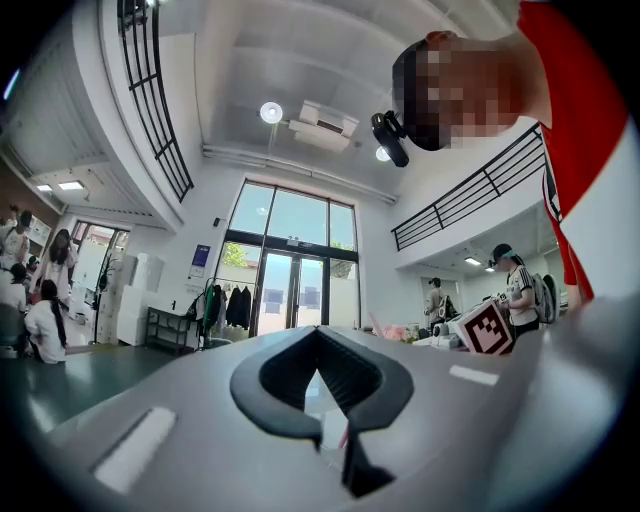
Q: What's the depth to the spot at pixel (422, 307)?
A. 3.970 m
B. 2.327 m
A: A. 3.970 m
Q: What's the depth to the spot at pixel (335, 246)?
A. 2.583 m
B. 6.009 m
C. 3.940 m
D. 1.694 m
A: C. 3.940 m
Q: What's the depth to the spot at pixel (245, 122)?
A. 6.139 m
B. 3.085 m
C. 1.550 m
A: B. 3.085 m
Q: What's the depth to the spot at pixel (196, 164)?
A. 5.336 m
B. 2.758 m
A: B. 2.758 m
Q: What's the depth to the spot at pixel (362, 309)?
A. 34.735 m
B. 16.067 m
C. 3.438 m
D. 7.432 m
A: C. 3.438 m
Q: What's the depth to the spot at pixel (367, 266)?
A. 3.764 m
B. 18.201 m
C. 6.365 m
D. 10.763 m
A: A. 3.764 m
